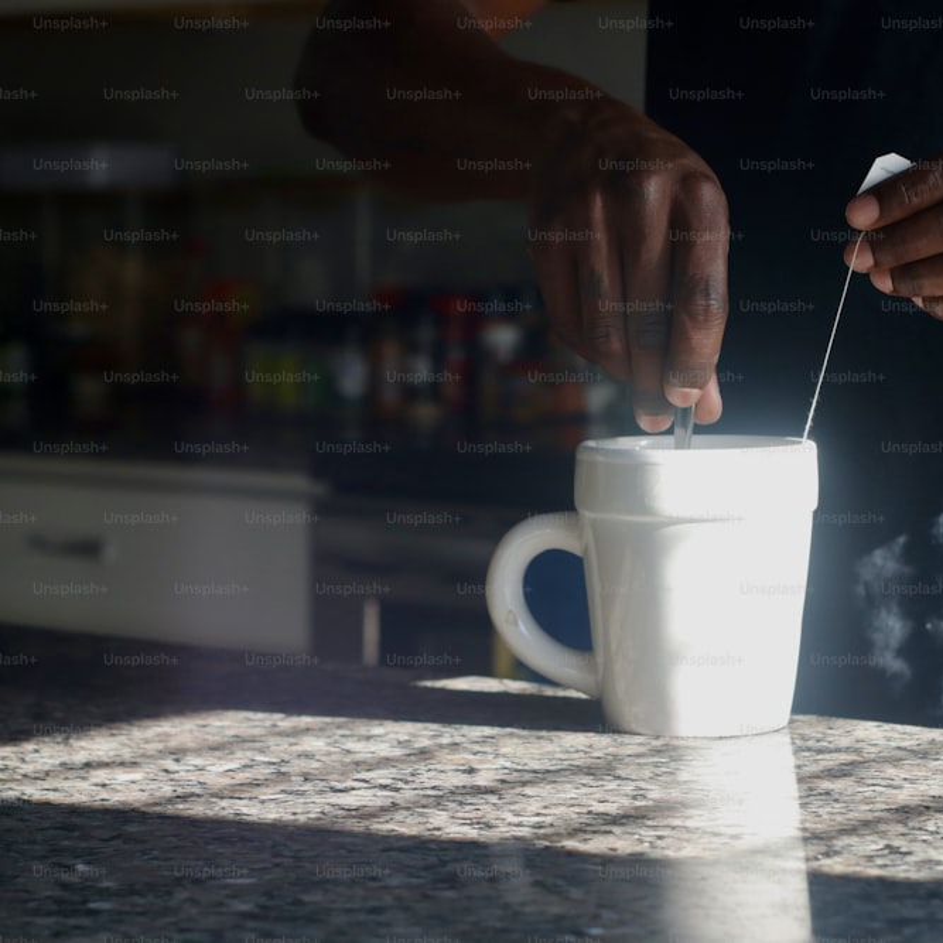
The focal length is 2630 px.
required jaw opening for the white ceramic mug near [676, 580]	11.0cm
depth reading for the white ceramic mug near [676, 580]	98.3cm
